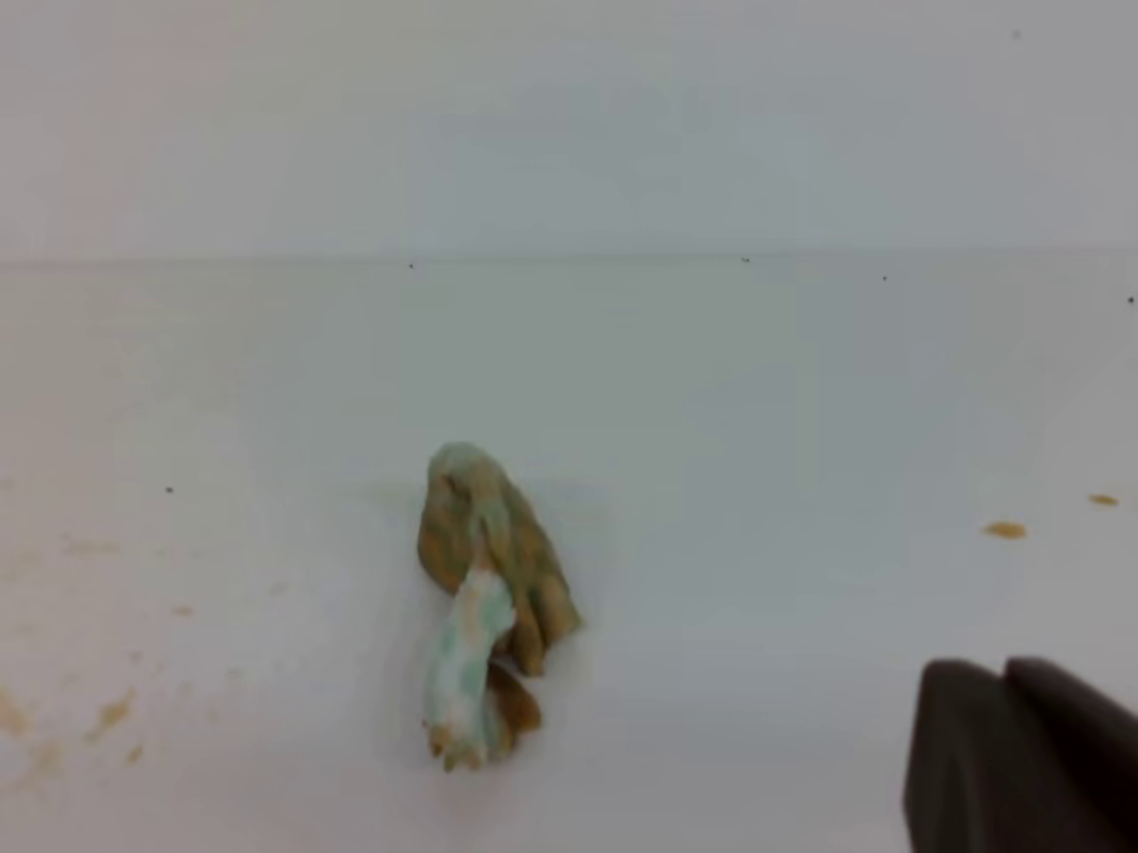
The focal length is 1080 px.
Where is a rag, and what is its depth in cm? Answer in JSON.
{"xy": [482, 596], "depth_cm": 34.0}
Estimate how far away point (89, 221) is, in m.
0.579
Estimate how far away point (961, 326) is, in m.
0.532
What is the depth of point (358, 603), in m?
0.379
